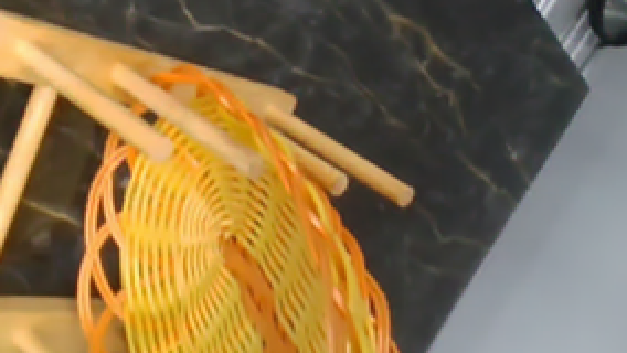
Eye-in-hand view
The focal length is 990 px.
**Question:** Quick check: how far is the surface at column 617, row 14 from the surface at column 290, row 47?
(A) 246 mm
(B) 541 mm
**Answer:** (A)

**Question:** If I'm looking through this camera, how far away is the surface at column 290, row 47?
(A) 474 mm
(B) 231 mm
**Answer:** (A)

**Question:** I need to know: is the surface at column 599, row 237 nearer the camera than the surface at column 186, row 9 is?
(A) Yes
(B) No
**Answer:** (B)

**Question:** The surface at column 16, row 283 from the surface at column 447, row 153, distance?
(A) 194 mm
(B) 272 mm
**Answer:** (B)

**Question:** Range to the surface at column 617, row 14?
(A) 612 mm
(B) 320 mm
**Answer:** (A)

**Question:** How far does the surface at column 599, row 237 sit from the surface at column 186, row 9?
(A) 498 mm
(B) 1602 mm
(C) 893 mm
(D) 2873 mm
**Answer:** (A)

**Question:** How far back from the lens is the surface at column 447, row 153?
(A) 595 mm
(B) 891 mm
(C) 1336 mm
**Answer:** (A)

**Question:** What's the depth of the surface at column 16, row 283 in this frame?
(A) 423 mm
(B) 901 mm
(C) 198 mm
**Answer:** (A)

